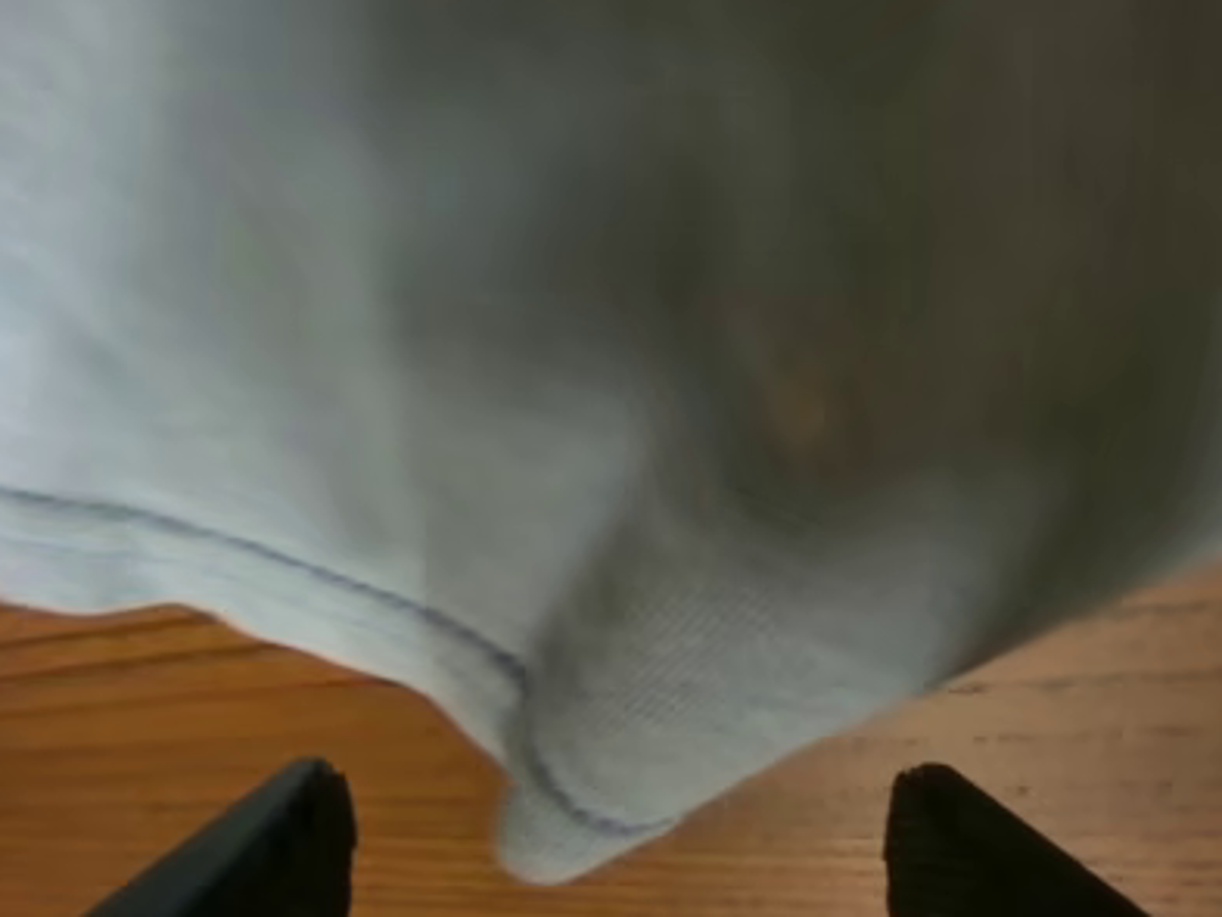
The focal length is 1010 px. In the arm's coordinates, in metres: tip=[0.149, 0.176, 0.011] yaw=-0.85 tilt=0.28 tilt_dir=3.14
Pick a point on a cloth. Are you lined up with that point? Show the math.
Cloth: pixel (629, 299)
Where the gripper would land: (621, 781)
Offset right in the image: about -0.003 m
Offset up in the image: about 0.044 m
Image right, in the arm's axes = (cos(yaw), sin(yaw)) = (cos(-0.85), sin(-0.85)) = (0.660, -0.751)
Image up, in the arm's axes = (-sin(yaw), cos(yaw)) = (0.751, 0.660)
Move = offset right * image right + offset up * image up = -0.003 * (0.660, -0.751) + 0.044 * (0.751, 0.660) = (0.031, 0.031) m
New position = tip + move = (0.149, 0.176) + (0.031, 0.031) = (0.180, 0.207) m
Length of the move = sqrt(0.031^2 + 0.031^2) = 0.044 m
Lined up (within 0.02 m)? 0.044 >= 0.02, so no
